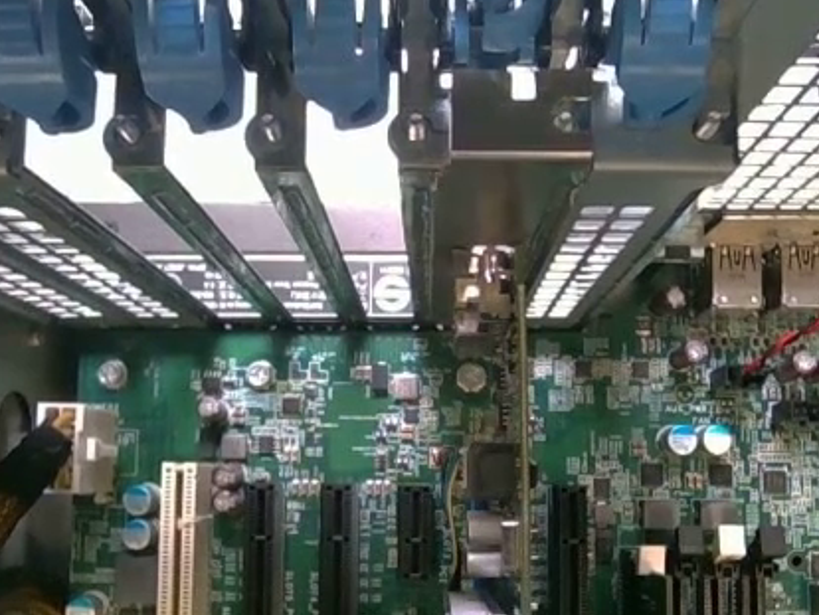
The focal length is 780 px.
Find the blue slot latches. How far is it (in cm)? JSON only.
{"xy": [339, 24], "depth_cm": 9.5}
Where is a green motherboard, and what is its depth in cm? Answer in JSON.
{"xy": [378, 588], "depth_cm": 21.2}
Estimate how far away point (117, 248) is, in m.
0.15
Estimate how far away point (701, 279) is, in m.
0.21
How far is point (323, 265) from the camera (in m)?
0.16
